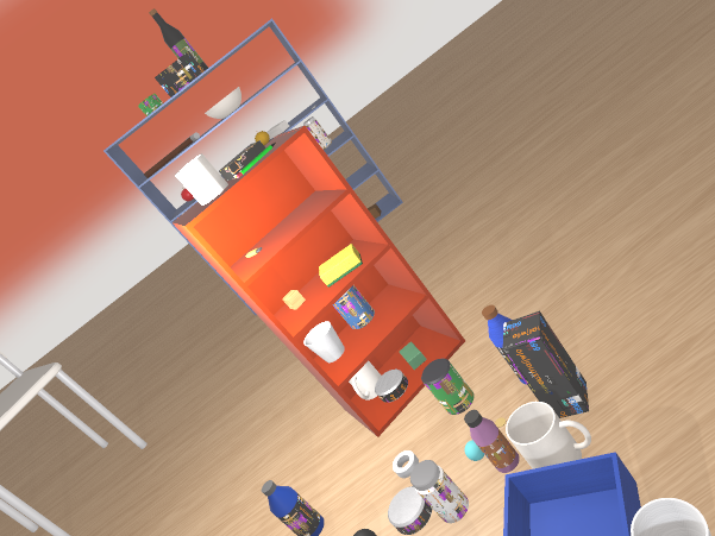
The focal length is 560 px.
Seen from the camera, point 436,466 lies at a depth of 994 millimetres.
Point 602,397 lies at roughly 1032 millimetres from the camera.
Going straight from point 436,466 to the sponge @ 340,265 covers 503 millimetres.
As far as I can tell, the can @ 355,308 is 1402 millimetres from the camera.
The sponge @ 340,265 is at a depth of 1299 millimetres.
The mug @ 201,180 lies at roughly 1148 millimetres from the camera.
Relative to the camera, the bottle @ 294,511 sits at a depth of 1182 millimetres.
The z-distance from the camera to point 327,459 is 1399 millimetres.
